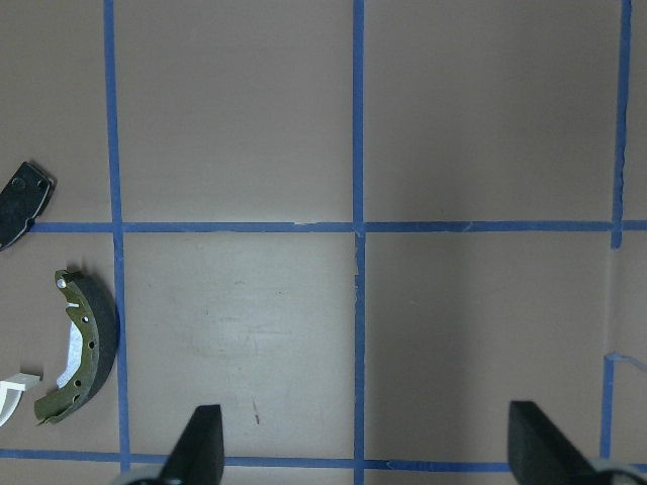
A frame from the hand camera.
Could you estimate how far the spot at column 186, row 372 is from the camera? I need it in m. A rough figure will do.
About 0.49 metres.
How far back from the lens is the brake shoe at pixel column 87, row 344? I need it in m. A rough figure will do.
About 0.46 metres.
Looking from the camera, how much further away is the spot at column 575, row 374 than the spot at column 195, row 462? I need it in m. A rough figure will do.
About 0.34 metres.
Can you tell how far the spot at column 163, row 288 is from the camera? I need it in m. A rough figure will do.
About 0.47 metres.
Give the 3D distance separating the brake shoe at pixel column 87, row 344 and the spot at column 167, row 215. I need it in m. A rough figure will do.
About 0.15 metres.
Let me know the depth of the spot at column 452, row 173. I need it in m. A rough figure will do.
About 0.44 metres.
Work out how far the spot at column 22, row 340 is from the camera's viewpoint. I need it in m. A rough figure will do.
About 0.49 metres.
